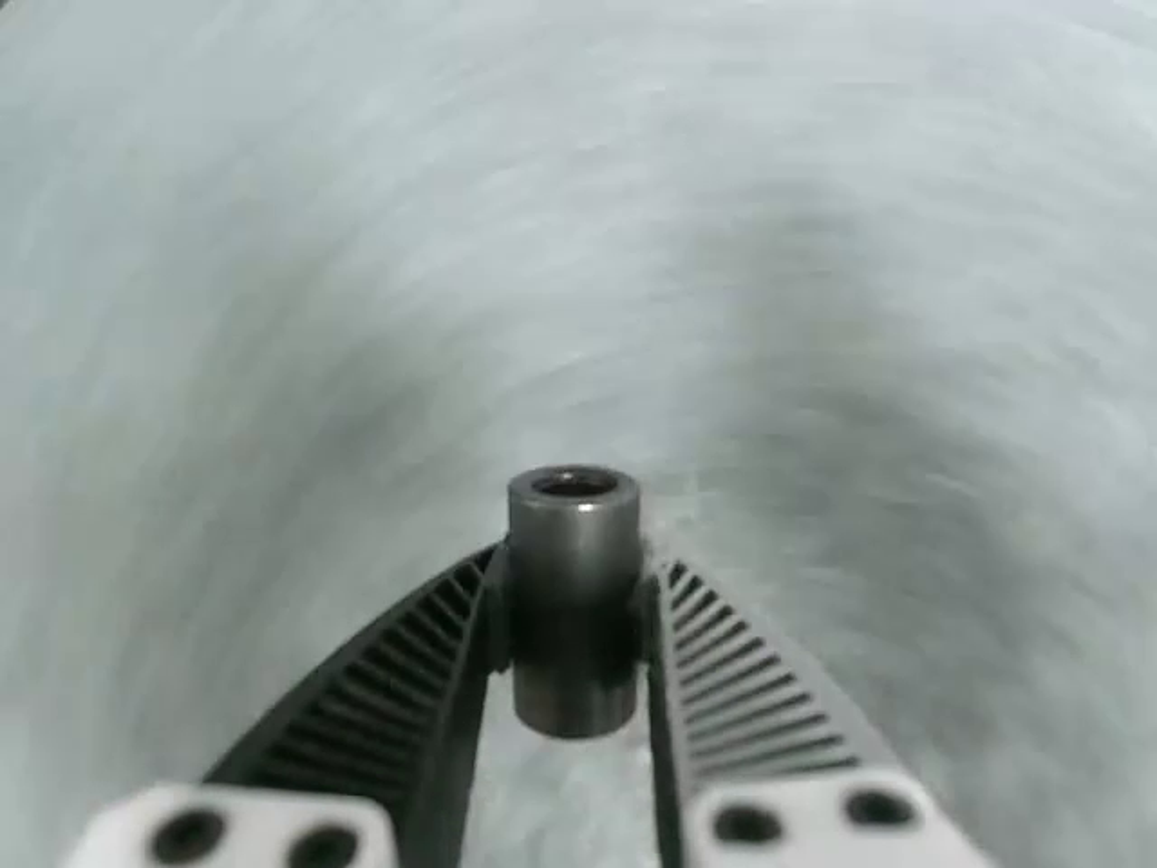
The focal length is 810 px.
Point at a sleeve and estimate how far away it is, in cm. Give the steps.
Pixel: (573, 624)
Endpoints: (567, 738), (578, 465)
Apparent size = sqrt((578 - 567)**2 + (738 - 465)**2) = 273 px
Real size ~ 4.2 cm
Depth = focal length * real size / apparent size = 810 * 4.2 / 273 = 12.5 cm
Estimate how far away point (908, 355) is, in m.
0.275
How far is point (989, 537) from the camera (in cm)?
25.0
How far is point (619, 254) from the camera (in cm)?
30.4
